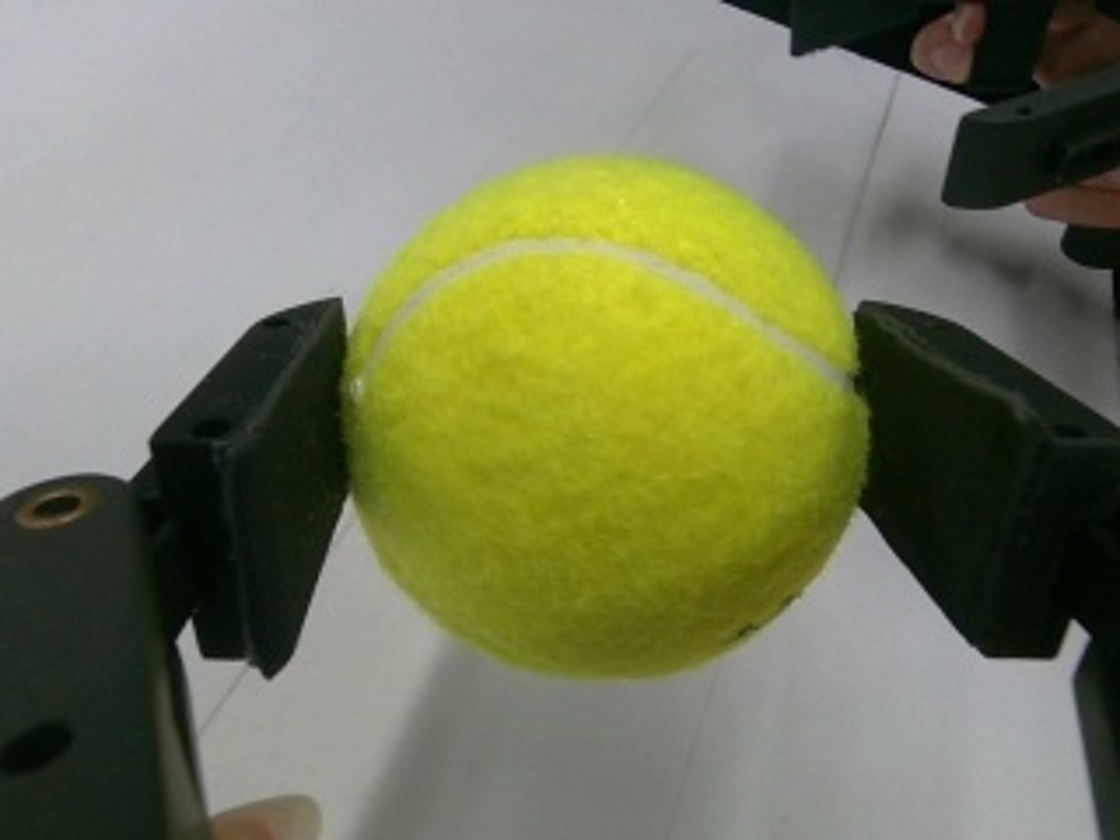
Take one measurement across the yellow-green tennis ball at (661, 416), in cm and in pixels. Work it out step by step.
Actual size ≈ 5.7 cm
Opposite edges: (344, 416), (866, 416)
Size in the image = 866 − 344 = 522 px
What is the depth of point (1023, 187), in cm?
17.3
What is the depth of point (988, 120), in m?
0.161
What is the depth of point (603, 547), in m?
0.072
